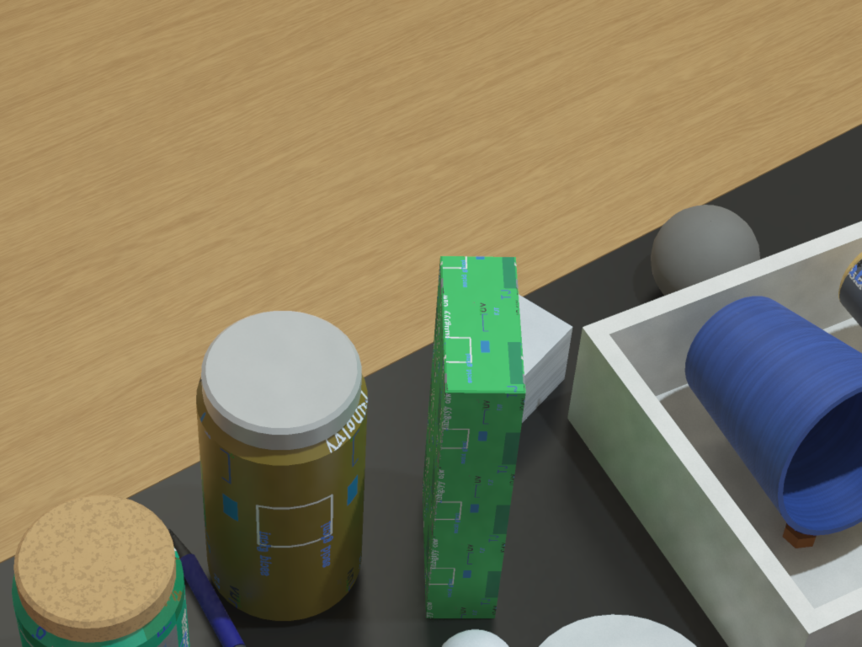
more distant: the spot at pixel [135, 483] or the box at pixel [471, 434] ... spot at pixel [135, 483]
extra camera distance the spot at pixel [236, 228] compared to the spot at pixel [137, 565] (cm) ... 129.5
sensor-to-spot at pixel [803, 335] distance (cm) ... 94.6
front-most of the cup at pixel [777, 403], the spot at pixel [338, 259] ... cup at pixel [777, 403]
